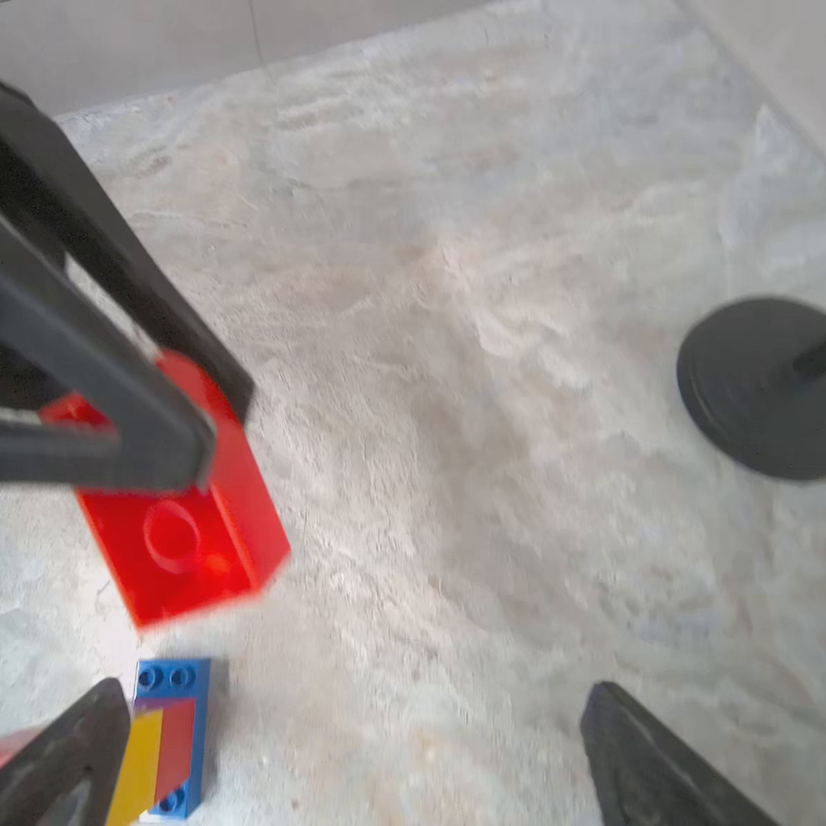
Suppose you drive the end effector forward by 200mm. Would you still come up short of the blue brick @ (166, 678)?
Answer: No.
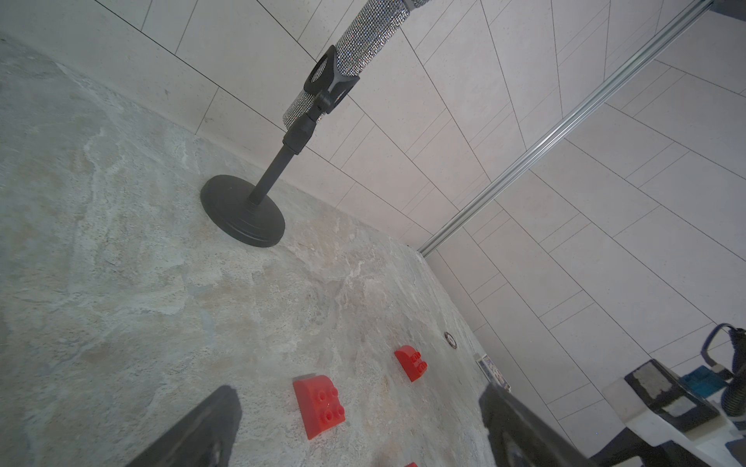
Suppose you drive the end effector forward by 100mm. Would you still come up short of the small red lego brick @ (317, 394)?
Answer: No.
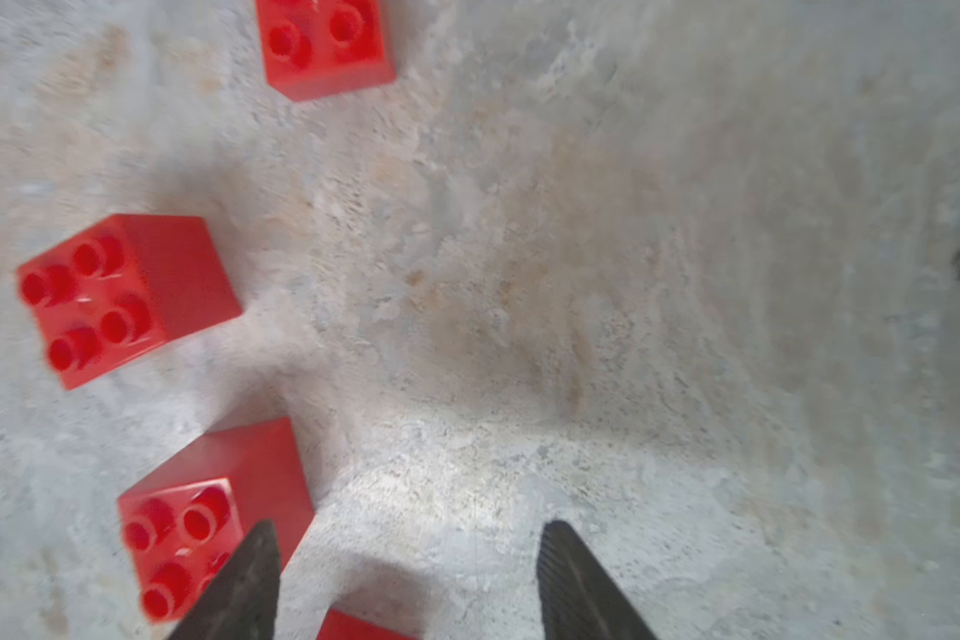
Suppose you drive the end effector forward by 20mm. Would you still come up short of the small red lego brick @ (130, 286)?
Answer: Yes.
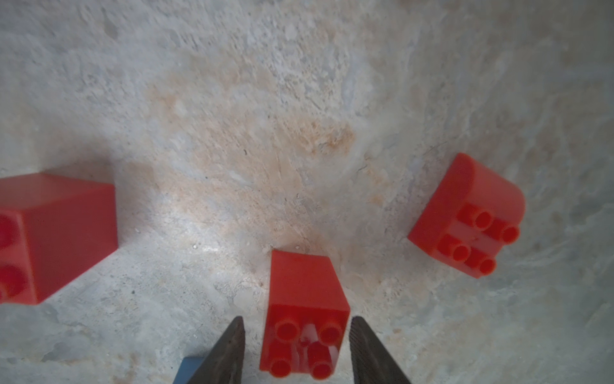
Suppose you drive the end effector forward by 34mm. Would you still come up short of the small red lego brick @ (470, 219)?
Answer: No.
